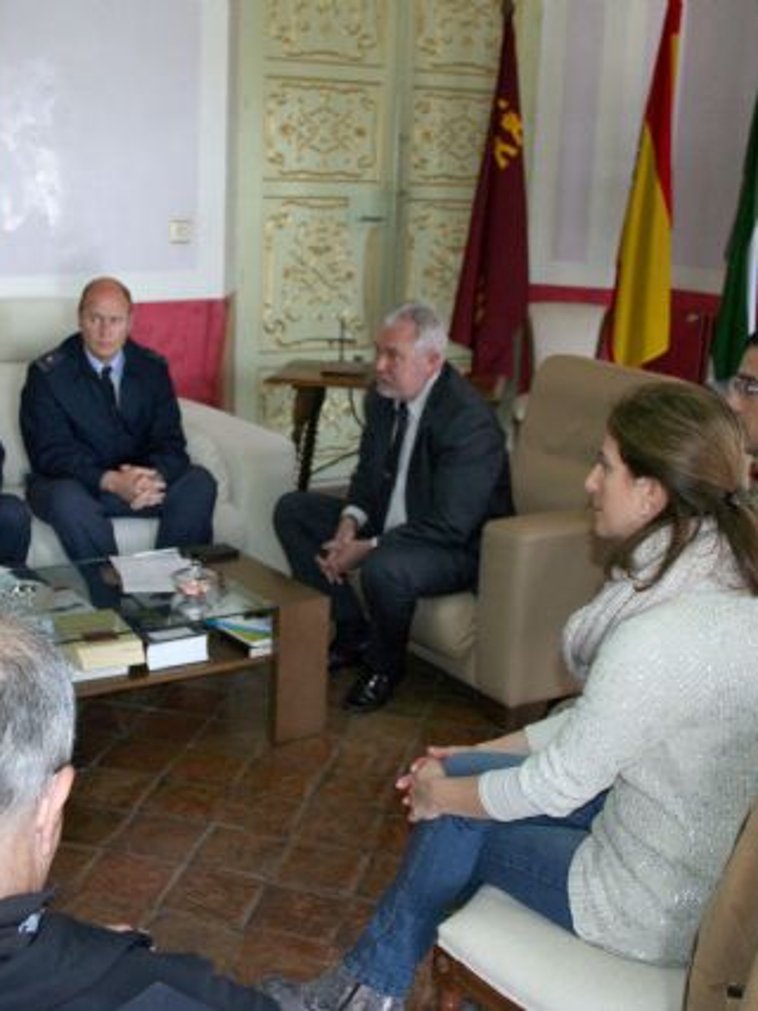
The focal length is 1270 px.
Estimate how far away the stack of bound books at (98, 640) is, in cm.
284.0
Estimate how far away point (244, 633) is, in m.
3.080
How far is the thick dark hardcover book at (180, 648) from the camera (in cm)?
291.6
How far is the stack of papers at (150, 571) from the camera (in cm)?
325.2
